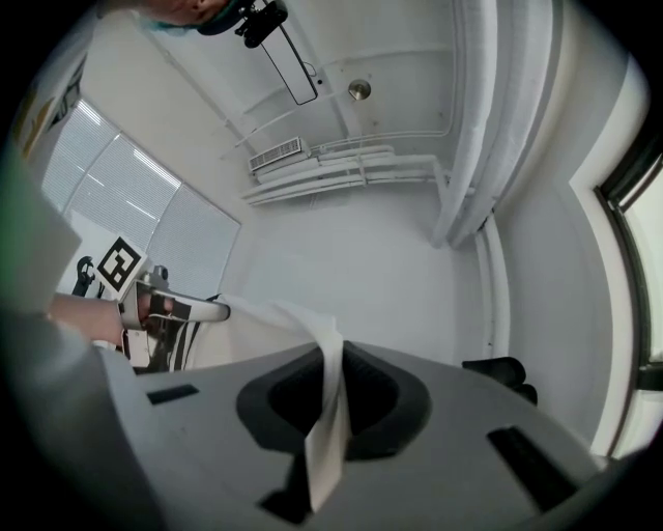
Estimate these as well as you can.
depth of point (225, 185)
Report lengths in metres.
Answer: 2.05
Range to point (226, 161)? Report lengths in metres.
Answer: 1.98
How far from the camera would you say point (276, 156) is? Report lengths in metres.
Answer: 1.74
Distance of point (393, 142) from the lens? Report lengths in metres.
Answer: 1.68
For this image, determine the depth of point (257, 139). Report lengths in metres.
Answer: 2.06
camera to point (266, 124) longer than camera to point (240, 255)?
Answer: No
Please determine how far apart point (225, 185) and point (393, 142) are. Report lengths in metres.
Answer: 2.56
